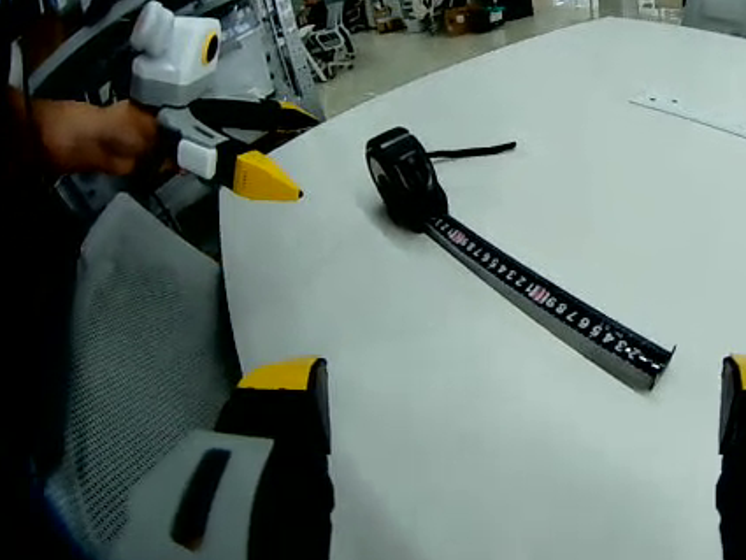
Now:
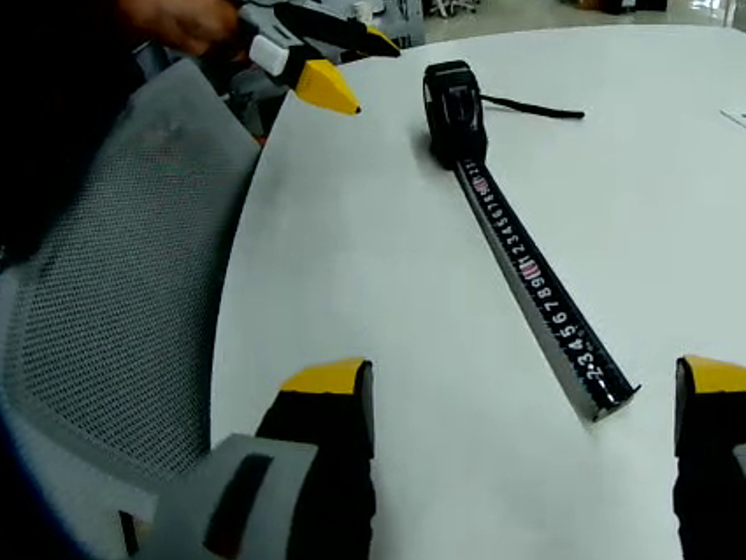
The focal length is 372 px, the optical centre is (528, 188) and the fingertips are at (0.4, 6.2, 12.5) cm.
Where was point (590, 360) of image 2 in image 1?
[625, 345]
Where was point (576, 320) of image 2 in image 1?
[598, 319]
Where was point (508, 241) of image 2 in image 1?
[507, 277]
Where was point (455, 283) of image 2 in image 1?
[479, 330]
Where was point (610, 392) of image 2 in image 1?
[652, 361]
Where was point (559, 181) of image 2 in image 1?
[523, 211]
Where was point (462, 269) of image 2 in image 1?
[479, 316]
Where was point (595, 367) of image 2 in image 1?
[632, 348]
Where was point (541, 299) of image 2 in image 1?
[561, 314]
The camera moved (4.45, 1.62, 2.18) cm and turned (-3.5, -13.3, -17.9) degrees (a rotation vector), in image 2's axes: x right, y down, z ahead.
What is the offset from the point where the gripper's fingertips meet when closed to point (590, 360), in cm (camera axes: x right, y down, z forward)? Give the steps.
Same point in image 1: (625, 345)
Lens distortion: large, but it mostly cancels out here
Corrected for the turn = (625, 345) rotated by (3.5, 13.3, 17.9) degrees = (665, 367)
Parallax in x = 665 - 590 = 75 px
Pixels from centre = 665 - 528 = 137 px
Depth = (focal length * move right - pixels from centre * move ahead) / parallax = (372 * 4.45 - 137 * 2.18) / 75 = (1655.4 - 298.66) / 75 = 1356.74 / 75 = 18.1 cm
Right of the camera: about 3.3 cm
Down from the camera: about 9.2 cm
Offset = (right, down, depth) - fingertips = (3.3, 9.2, 18.1) - (0.4, 6.2, 12.5) = (2.9, 3.0, 5.6) cm
If I closed now, would that point be between the fingertips? no
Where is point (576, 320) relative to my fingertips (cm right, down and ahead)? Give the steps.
Same point in image 1: (598, 319)
Lens distortion: small
Corrected for the turn = (598, 319) rotated by (3.5, 13.3, 17.9) degrees = (646, 331)
Parallax in x = 646 - 576 = 70 px
Pixels from centre = 646 - 528 = 118 px
Depth = (focal length * move right - pixels from centre * move ahead) / parallax = (372 * 4.45 - 118 * 2.18) / 70 = (1655.4 - 257.24) / 70 = 1398.16 / 70 = 20.0 cm
Right of the camera: about 2.7 cm
Down from the camera: about 7.5 cm
Offset = (right, down, depth) - fingertips = (2.7, 7.5, 20.0) - (0.4, 6.2, 12.5) = (2.3, 1.3, 7.5) cm
If I closed now, would that point be between the fingertips? no
